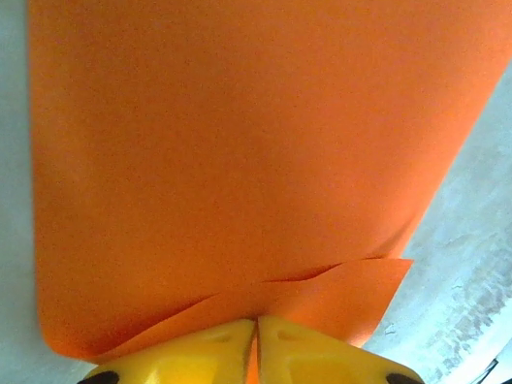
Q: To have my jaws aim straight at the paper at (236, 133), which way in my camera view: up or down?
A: up
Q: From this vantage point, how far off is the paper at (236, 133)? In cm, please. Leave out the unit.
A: 5.9
